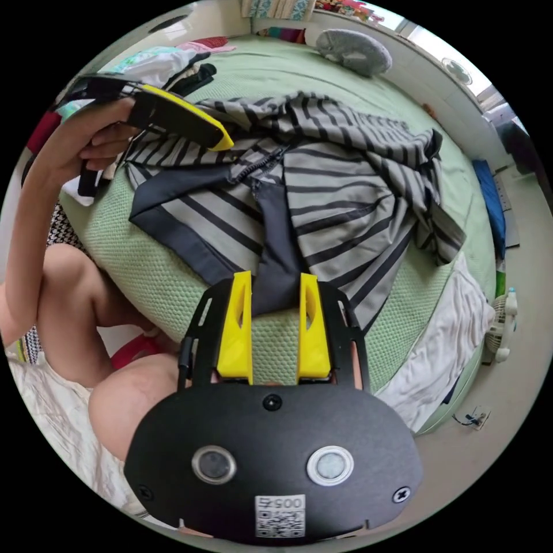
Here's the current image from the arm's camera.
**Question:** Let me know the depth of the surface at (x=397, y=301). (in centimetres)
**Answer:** It's about 18.2 centimeters away.

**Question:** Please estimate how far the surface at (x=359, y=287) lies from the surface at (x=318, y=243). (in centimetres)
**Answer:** Somewhere around 6.7 centimeters.

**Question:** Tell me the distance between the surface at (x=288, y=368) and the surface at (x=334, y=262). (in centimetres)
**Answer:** Estimated: 12.9 centimeters.

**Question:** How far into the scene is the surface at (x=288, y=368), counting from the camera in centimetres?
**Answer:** That's 16.7 centimeters.

